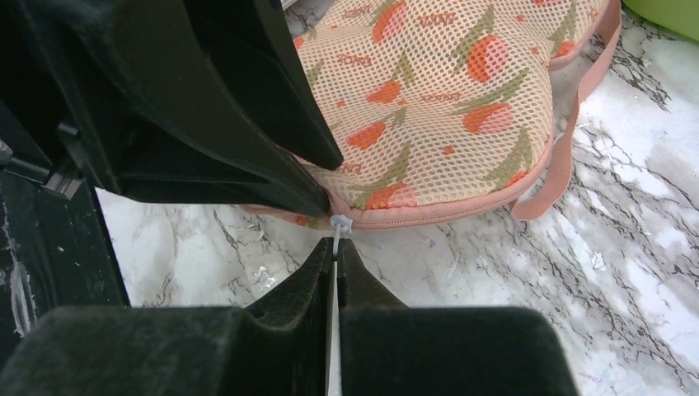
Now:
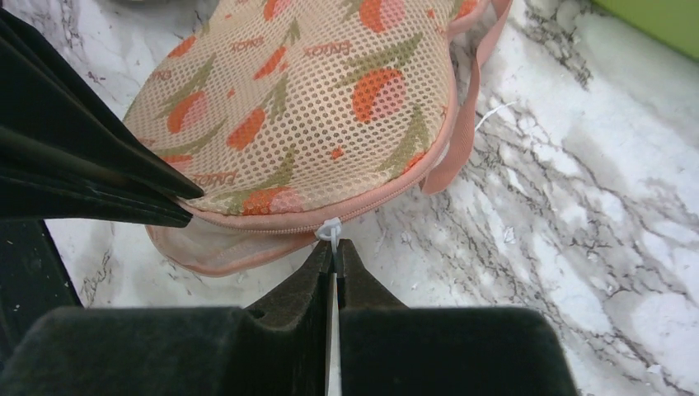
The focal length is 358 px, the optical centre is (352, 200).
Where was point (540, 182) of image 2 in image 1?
[626, 204]
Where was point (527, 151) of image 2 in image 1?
[608, 172]
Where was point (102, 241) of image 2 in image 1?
[164, 264]
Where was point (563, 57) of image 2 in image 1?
[634, 79]
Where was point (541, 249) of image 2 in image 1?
[637, 277]
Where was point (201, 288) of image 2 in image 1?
hidden
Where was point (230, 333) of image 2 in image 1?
on the gripper
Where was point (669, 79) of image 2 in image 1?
out of view
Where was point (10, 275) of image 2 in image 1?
[73, 296]
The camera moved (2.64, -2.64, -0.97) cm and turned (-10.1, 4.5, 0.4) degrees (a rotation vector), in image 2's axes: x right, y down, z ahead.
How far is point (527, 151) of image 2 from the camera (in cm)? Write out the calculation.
Same point in image 1: (608, 172)
Lens distortion: small
Corrected for the turn = (608, 172) rotated by (10.1, -4.5, -0.4) degrees = (574, 108)
Disparity in x = 574 − 527 = 47 px
Pixels from centre = 574 − 352 = 222 px
Depth = (focal length × move right − pixels from centre × move ahead) ÷ disparity = (358 × 2.64 − 222 × (-0.97)) ÷ 47 = (945.12 − (-215.34)) ÷ 47 = 1160.46 ÷ 47 = 24.7 cm
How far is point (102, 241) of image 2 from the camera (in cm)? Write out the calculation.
Same point in image 1: (164, 264)
Lens distortion: small
Corrected for the turn = (164, 264) rotated by (10.1, -4.5, -0.4) degrees = (130, 203)
Disparity in y = 203 − 241 = -38 px
Pixels from centre = 203 − 200 = 3 px
Depth = (focal length × move down − pixels from centre × move ahead) ÷ disparity = (358 × (-2.64) − 3 × (-0.97)) ÷ (-38) = (-945.12 − (-2.91)) ÷ (-38) = -942.21 ÷ (-38) = 24.8 cm
